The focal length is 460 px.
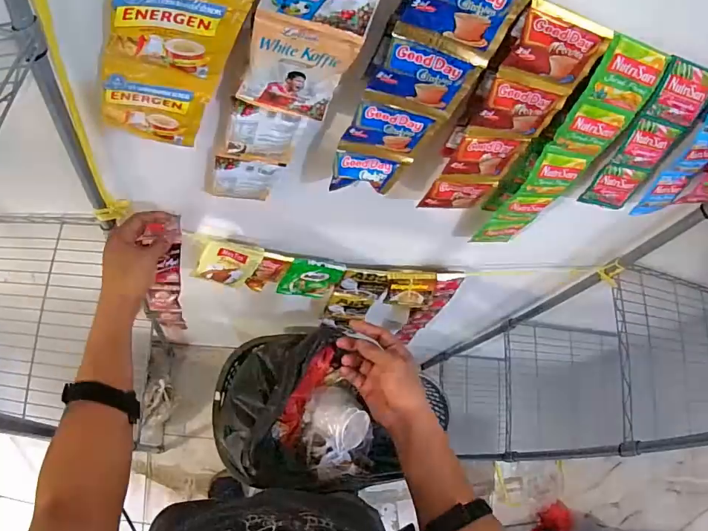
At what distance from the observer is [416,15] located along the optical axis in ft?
1.04

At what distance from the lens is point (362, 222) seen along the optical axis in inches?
27.58

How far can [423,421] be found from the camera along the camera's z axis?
1.624 ft

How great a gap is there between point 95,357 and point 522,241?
2.280 ft

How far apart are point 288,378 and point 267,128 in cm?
58.2

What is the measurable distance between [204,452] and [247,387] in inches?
20.06

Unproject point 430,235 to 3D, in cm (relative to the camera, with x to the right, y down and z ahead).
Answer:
(12.9, -5.1, 76.0)

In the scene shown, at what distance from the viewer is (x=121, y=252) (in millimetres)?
461

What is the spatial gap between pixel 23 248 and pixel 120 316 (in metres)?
0.32

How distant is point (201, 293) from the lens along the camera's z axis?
3.428 feet

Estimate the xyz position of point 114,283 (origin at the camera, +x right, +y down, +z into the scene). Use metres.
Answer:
(-0.251, 0.015, 0.435)

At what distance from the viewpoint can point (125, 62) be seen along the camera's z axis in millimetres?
334

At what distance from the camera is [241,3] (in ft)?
0.98

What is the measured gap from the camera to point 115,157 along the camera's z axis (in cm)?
50.2

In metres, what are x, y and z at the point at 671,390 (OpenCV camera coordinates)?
(0.640, 0.209, 0.712)

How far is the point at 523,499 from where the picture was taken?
147.8 cm

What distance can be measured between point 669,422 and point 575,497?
1.05 m
